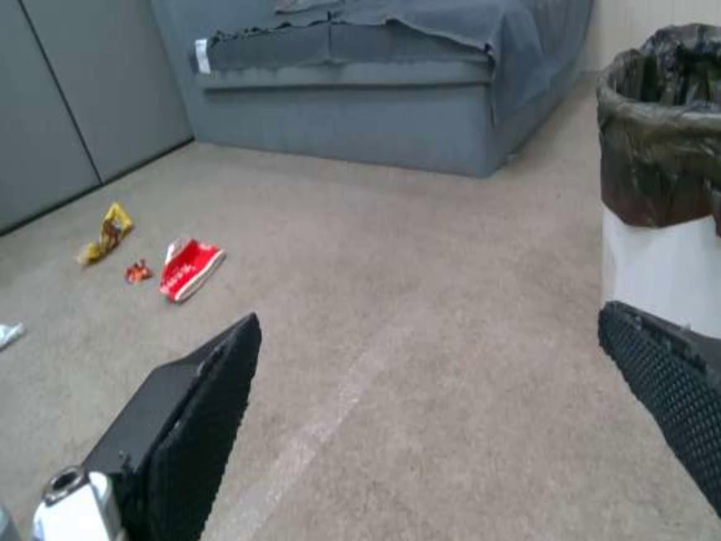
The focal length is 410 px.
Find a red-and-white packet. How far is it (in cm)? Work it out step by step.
Position in the image: (189, 268)
Edge pixels: (160, 293), (204, 242)
Apparent size = √((204 − 160)² + (293 − 242)²) = 67 px
Real size ≈ 14.7 cm
Distance from the camera = focal length × real size / apparent size = 410 × 14.7 / 67 = 90.0 cm
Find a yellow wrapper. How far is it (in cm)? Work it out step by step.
Position in the image: (106, 235)
Edge pixels: (89, 265), (125, 211)
Apparent size = √((125 − 89)² + (265 − 211)²) = 65 px
Real size ≈ 17.5 cm
Distance from the camera = focal length × real size / apparent size = 410 × 17.5 / 65 = 110.4 cm
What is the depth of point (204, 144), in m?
1.687
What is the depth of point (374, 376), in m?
0.542
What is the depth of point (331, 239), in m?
0.865
